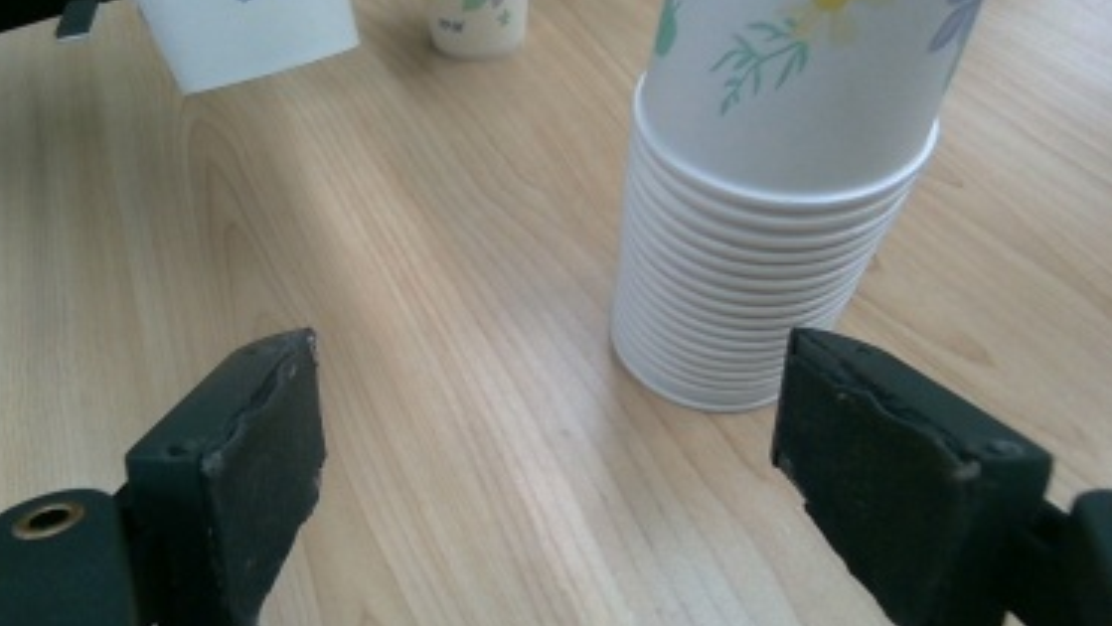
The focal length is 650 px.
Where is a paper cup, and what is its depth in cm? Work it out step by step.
Location: (487, 16)
Opposite edges: (427, 17), (526, 17)
Apparent size = 526 - 427 = 99 px
Physical size ≈ 5.2 cm
Distance from the camera = focal length · physical size / apparent size = 650 · 5.2 / 99 = 34.1 cm
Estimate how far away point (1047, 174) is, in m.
0.270
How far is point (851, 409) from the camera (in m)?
0.080
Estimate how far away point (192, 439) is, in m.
0.067
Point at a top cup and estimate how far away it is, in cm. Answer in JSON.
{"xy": [803, 64], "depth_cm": 12.1}
